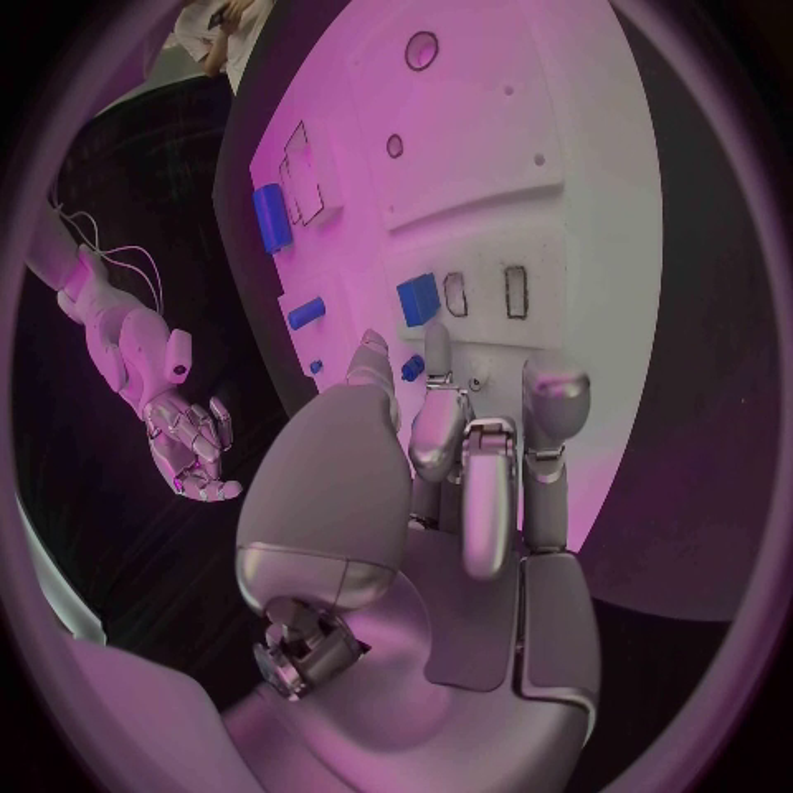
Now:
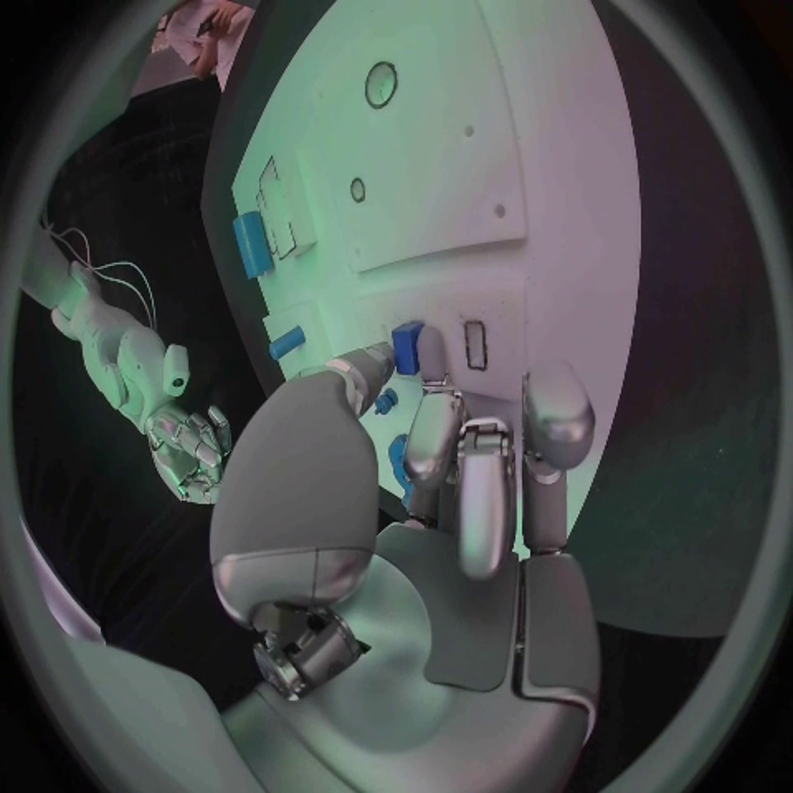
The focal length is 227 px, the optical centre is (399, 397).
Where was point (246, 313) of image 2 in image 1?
[259, 298]
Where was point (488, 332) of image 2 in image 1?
[529, 277]
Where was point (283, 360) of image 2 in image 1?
[298, 335]
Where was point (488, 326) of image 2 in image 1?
[529, 270]
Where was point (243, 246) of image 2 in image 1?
[263, 217]
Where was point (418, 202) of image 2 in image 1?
[459, 153]
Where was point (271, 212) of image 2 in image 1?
[295, 180]
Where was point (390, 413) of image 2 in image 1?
[416, 382]
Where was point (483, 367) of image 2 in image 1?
[523, 315]
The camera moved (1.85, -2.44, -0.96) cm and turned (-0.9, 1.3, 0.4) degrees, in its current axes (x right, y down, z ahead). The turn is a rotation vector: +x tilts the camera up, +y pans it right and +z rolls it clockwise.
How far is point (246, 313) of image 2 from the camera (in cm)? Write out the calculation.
In image 1: (259, 298)
Lens distortion: too large to triangulate
Depth ≈ 36.7 cm
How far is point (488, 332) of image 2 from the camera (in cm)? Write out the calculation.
In image 1: (529, 277)
Lens distortion: too large to triangulate
Depth ≈ 11.0 cm
